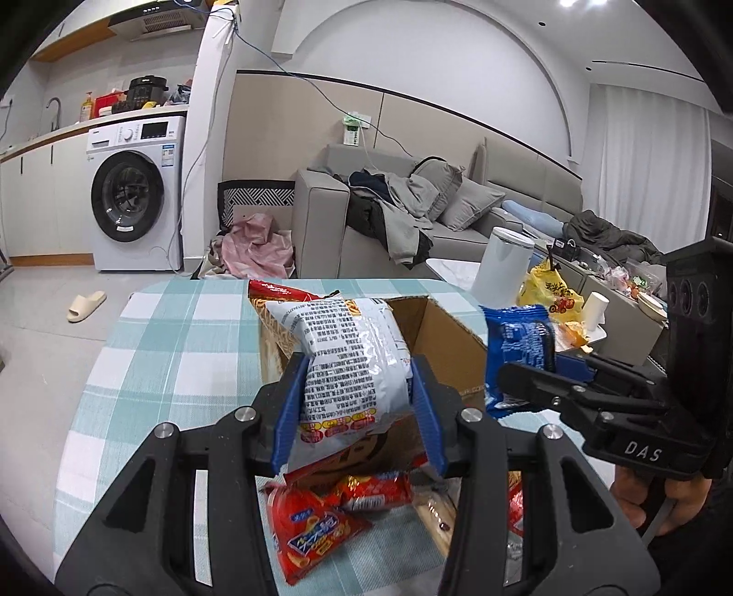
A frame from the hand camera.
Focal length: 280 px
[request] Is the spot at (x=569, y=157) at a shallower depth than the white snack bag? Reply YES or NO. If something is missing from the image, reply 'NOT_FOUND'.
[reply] NO
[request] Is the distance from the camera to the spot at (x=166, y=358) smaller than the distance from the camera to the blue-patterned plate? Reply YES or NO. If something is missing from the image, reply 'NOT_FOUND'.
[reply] NOT_FOUND
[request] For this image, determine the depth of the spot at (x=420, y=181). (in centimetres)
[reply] Along the camera's viewing axis, the spot at (x=420, y=181) is 184 cm out.
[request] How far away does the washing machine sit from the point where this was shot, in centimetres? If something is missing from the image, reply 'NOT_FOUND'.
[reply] The image puts the washing machine at a depth of 123 cm.
